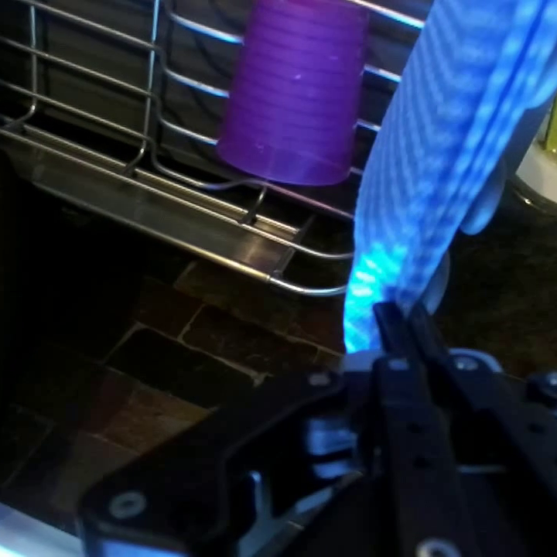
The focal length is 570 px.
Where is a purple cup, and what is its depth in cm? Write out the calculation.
Position in the image: (290, 121)
Endpoints: (233, 79), (359, 97)
Span in pixels = sqrt((359 - 233)**2 + (97 - 79)**2) = 127 px
Physical span ~ 6.4 cm
Distance = focal length * physical span / span in pixels = 570 * 6.4 / 127 = 28.7 cm
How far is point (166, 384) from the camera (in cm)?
38.1
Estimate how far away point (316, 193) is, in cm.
37.2
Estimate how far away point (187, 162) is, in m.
0.387
